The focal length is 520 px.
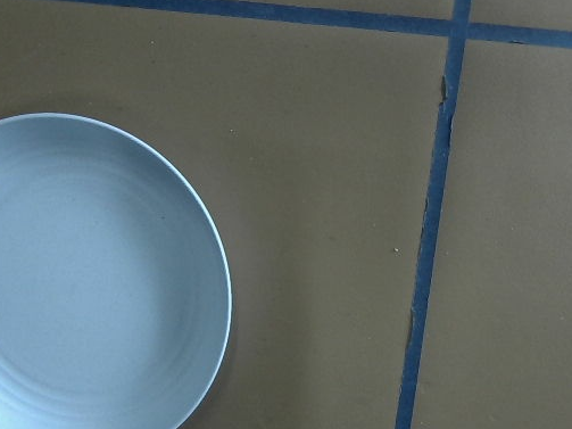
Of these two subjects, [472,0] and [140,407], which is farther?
[140,407]

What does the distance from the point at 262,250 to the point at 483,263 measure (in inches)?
5.71

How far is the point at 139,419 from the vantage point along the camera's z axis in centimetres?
35.5

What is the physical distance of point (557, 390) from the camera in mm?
335

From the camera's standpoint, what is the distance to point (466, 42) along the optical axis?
0.322 m

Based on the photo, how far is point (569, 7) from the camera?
0.313 meters

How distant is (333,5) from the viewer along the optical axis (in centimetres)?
33.0

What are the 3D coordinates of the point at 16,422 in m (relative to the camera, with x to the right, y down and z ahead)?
(-0.183, 0.141, 0.363)

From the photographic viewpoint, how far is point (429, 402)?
34.6cm

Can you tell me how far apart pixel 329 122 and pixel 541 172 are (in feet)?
0.453

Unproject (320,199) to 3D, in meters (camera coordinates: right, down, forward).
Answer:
(0.022, -0.010, 0.342)

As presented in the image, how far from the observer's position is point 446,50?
32.4 cm

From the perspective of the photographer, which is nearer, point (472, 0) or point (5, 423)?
point (472, 0)

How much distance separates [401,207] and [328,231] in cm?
5.0

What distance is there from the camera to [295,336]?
35.3 cm

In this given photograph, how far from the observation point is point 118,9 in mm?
347

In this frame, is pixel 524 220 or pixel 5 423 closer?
pixel 524 220

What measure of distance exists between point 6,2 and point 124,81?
9.5cm

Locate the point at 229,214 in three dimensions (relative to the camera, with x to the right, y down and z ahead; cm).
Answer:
(-3.8, 0.0, 35.1)

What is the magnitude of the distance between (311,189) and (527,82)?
0.150m

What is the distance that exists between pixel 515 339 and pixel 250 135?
8.59 inches
